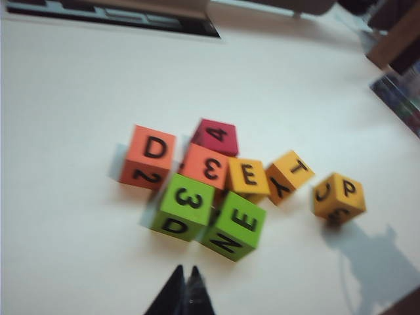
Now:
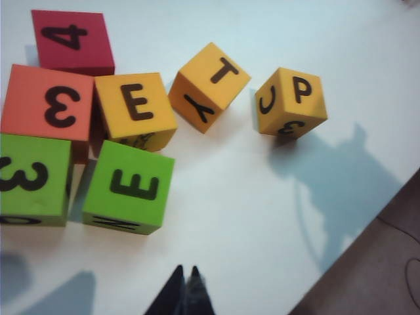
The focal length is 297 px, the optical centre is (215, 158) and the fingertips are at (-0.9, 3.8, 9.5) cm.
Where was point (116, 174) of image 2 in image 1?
[234, 211]
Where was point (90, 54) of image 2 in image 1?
[227, 145]
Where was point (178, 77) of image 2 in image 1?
[271, 166]
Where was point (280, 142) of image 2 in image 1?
[329, 224]
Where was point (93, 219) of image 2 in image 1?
[214, 237]
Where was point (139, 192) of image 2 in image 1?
[246, 224]
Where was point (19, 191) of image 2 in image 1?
[188, 207]
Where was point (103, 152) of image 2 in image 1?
[229, 197]
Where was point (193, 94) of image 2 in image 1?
[278, 177]
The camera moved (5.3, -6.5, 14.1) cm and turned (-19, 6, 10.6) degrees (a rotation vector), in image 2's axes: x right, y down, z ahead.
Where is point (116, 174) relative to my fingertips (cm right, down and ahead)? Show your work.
Same point in image 1: (234, 211)
Lens distortion: small
Without the rotation = (234, 211) rotated by (19, -6, -10.6) degrees = (203, 111)
Shift in x = 203 - 116 = 87 px
Pixels from centre = 203 - 215 = -12 px
Depth = (focal length * move right - pixels from centre * move ahead) / shift = (297 * 5.3 - (-12) * 14.1) / 87 = (1574.1 - (-169.2)) / 87 = 1743.3 / 87 = 20.0 cm
Right of the camera = (x - centre x) * depth / focal length = (116 - 215) * 20.0 / 297 = -6.7 cm
Down from the camera = (y - centre y) * depth / focal length = (174 - 158) * 20.0 / 297 = 1.1 cm
From the fingertips = (right, down, depth) - fingertips = (-6.7, 1.1, 20.0) - (-0.9, 3.8, 9.5) = (-5.8, -2.7, 10.5) cm
Is that point where the fingertips would close? no
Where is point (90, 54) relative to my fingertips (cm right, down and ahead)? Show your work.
Same point in image 1: (227, 145)
Lens distortion: small
Without the rotation = (227, 145) rotated by (19, -6, -10.6) degrees = (183, 42)
Shift in x = 183 - 90 = 93 px
Pixels from centre = 183 - 215 = -32 px
Depth = (focal length * move right - pixels from centre * move ahead) / shift = (297 * 5.3 - (-32) * 14.1) / 93 = (1574.1 - (-451.2)) / 93 = 2025.3 / 93 = 21.8 cm
Right of the camera = (x - centre x) * depth / focal length = (90 - 215) * 21.8 / 297 = -9.2 cm
Down from the camera = (y - centre y) * depth / focal length = (54 - 158) * 21.8 / 297 = -7.6 cm
From the fingertips = (right, down, depth) - fingertips = (-9.2, -7.6, 21.8) - (-0.9, 3.8, 9.5) = (-8.3, -11.4, 12.3) cm
Is that point where the fingertips would close? no
